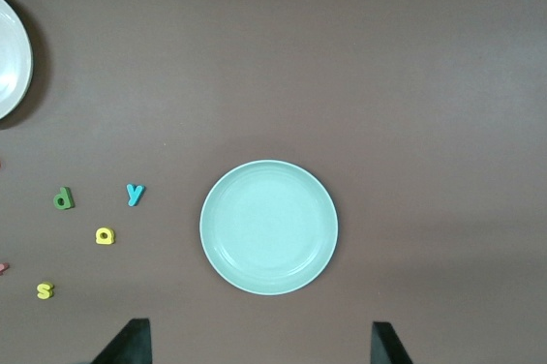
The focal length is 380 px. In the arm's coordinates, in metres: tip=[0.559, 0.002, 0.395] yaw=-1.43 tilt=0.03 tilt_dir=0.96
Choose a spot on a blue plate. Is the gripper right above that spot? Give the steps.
Blue plate: at (268, 216)
Spot straight below the gripper: (285, 208)
Offset right in the image ~ -0.025 m
Offset up in the image ~ -0.012 m
Image right, in the arm's axes = (cos(yaw), sin(yaw)) = (cos(-1.43), sin(-1.43)) = (0.140, -0.990)
Image up, in the arm's axes = (-sin(yaw), cos(yaw)) = (0.990, 0.140)
Move = offset right * image right + offset up * image up = -0.025 * (0.140, -0.990) + (-0.012) * (0.990, 0.140) = (-0.015, 0.023) m
New position = tip + move = (0.559, 0.002) + (-0.015, 0.023) = (0.544, 0.025) m
Length of the move = sqrt((-0.015)**2 + 0.023**2) = 0.027 m
Lined up (within 0.02 m)? 0.027 >= 0.02, so no
